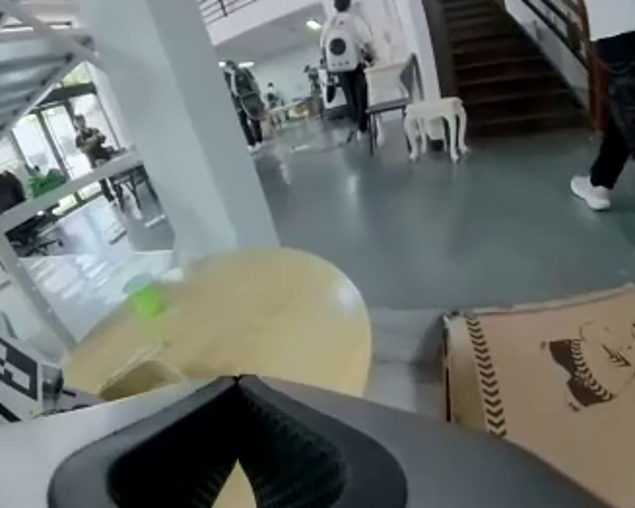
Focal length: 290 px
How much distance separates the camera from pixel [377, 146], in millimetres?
3179 mm or so.
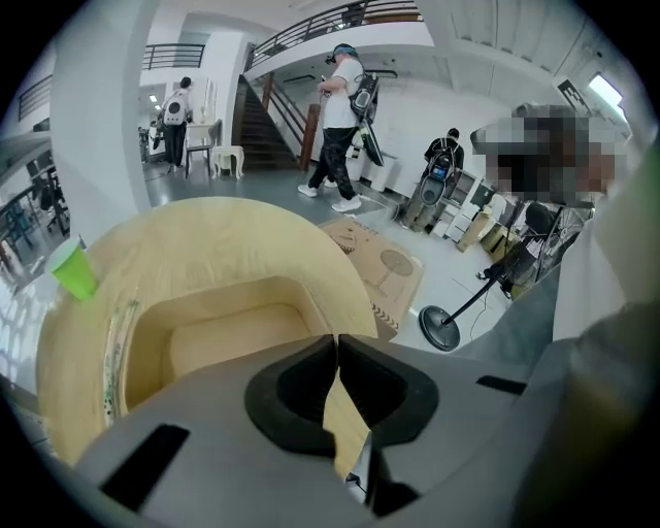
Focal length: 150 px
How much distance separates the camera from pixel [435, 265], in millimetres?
1795 mm or so.
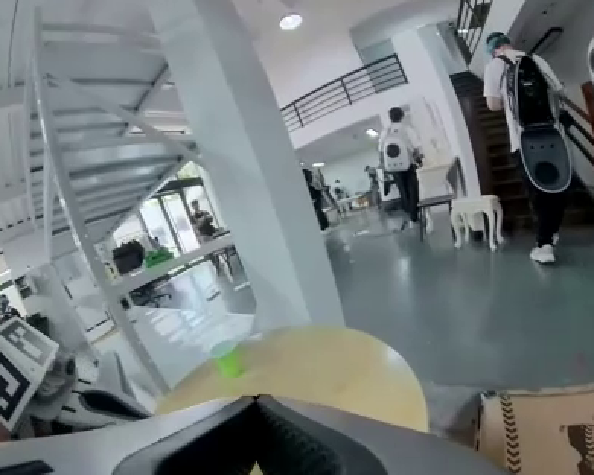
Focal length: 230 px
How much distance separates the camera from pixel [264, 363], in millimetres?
542 mm or so.
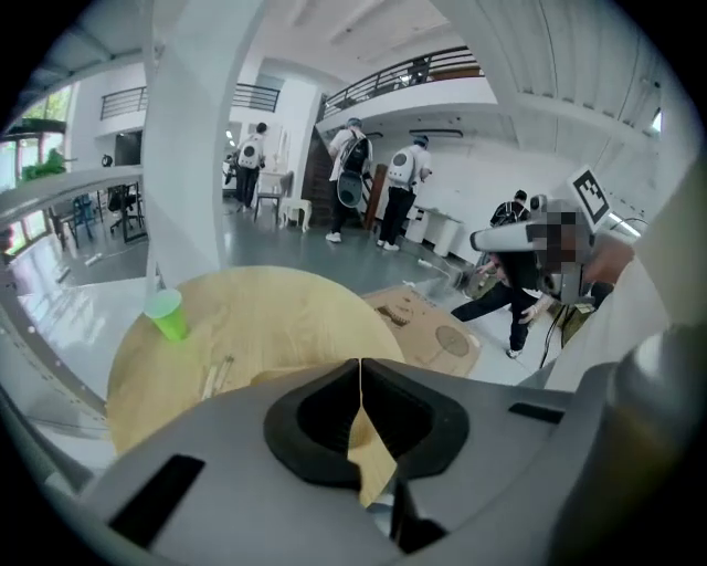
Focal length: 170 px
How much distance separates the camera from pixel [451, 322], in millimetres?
1101 mm or so.
